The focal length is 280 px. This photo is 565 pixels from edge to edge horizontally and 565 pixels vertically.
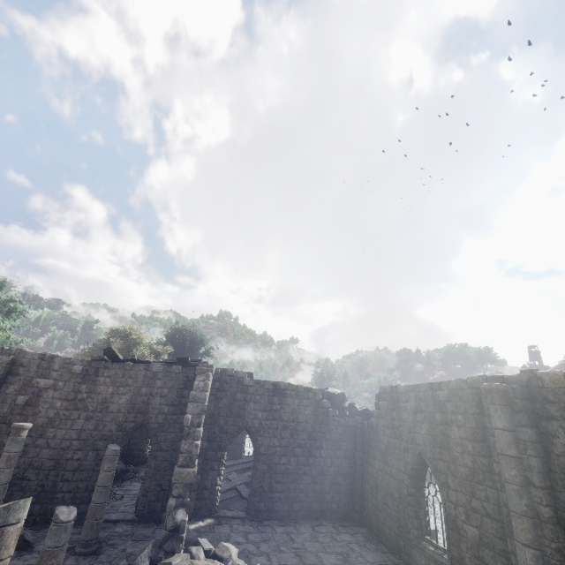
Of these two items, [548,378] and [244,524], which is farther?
[244,524]

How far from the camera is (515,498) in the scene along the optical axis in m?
7.64

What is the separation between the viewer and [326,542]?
1256 cm

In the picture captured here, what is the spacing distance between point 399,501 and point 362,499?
11.0 ft

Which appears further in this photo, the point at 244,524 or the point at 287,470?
the point at 287,470

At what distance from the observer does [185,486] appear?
379 inches

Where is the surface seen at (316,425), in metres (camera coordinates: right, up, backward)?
(1.96, -8.28, -16.31)

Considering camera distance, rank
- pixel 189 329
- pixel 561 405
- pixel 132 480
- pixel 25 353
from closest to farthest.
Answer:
1. pixel 561 405
2. pixel 25 353
3. pixel 132 480
4. pixel 189 329

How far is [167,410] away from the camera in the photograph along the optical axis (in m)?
14.8

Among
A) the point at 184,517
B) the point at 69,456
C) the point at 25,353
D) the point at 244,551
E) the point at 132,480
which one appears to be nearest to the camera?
the point at 184,517

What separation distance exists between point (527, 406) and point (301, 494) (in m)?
12.0

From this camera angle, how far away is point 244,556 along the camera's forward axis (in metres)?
10.8

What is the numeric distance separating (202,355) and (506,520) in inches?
1570

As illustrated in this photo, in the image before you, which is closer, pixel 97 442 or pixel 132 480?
pixel 97 442

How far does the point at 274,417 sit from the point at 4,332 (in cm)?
2949

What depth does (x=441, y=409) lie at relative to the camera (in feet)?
36.5

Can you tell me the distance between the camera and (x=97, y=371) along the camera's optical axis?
48.5 feet

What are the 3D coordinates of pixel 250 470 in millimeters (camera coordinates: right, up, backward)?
(-2342, -13698, -20531)

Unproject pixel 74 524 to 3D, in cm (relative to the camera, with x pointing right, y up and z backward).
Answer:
(-904, -1054, -1228)

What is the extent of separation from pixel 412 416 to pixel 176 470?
32.4 feet

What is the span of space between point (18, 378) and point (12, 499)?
16.7 ft

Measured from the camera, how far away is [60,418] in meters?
13.7

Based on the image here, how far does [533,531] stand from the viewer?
723cm
